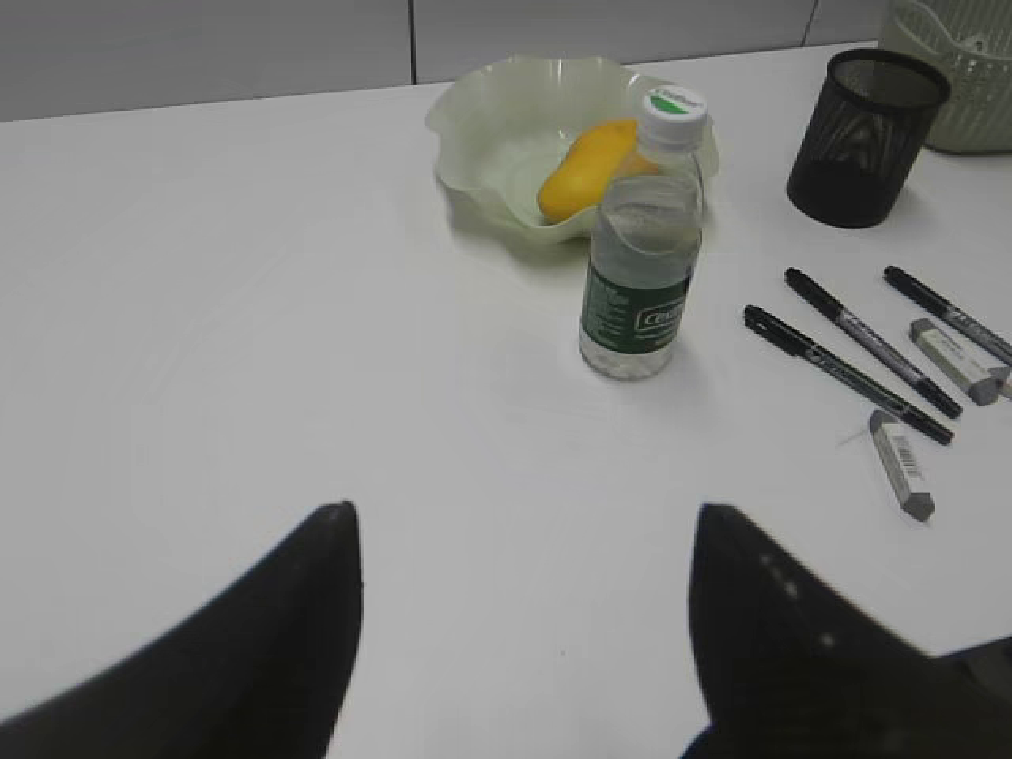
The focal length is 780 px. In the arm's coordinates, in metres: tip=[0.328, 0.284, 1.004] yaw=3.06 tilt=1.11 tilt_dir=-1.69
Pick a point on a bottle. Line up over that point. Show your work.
Bottle: pixel (641, 269)
Where the gripper would land: below the picture
Error right in the picture ≈ 0.076 m
Error up in the picture ≈ 0.249 m
Picture right, in the arm's axes = (cos(yaw), sin(yaw)) = (cos(3.06), sin(3.06)) = (-0.997, 0.082)
Picture up, in the arm's axes = (-sin(yaw), cos(yaw)) = (-0.082, -0.997)
Move = error right × picture right + error up × picture up = 0.076 × (-0.997, 0.082) + 0.249 × (-0.082, -0.997) = (-0.096, -0.242) m
New position = tip + move = (0.328, 0.284) + (-0.096, -0.242) = (0.232, 0.042) m
Distance to move = √((-0.096)² + (-0.242)²) = 0.260 m
Lined up already (within 0.02 m)? 0.260 ≥ 0.02, so no
